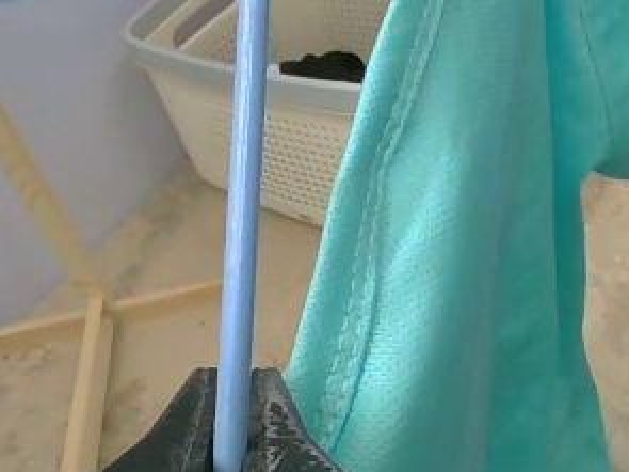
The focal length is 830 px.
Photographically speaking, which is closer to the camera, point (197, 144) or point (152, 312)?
point (152, 312)

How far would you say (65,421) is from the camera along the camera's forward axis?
2.419 ft

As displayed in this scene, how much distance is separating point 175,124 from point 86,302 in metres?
0.208

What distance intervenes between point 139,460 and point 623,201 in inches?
29.05

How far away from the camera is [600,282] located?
70.7 centimetres

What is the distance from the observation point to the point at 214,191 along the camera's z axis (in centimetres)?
93.4

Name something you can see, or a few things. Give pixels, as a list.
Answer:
- hanger (248,48)

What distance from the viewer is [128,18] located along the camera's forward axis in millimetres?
888

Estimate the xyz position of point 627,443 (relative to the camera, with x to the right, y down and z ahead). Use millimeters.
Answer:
(223, 148, 596)

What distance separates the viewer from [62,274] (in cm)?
88.7

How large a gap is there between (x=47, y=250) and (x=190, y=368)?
9.14 inches

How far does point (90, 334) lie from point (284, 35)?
44.8 cm

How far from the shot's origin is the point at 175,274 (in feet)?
2.770

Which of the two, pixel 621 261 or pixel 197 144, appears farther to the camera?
pixel 197 144

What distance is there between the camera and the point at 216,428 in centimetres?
11.2

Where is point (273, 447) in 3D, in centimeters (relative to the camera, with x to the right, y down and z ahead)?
(-0.5, 2.6, 10.3)

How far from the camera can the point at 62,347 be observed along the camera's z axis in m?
0.806

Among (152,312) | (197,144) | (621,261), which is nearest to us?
(621,261)
